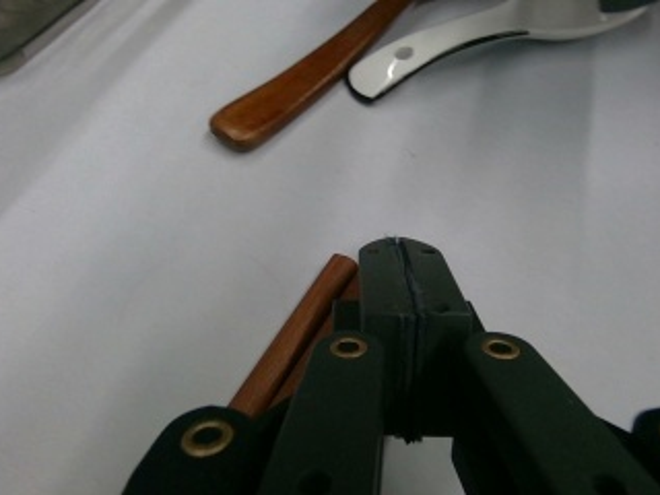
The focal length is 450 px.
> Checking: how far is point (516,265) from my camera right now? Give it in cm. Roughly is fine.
about 12 cm
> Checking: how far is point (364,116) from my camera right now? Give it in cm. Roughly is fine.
about 15 cm
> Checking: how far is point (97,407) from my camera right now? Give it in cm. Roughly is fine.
about 10 cm
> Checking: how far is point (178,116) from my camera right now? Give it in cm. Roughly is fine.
about 14 cm
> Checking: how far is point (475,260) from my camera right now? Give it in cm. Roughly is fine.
about 12 cm
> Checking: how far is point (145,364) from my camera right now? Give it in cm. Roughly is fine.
about 10 cm
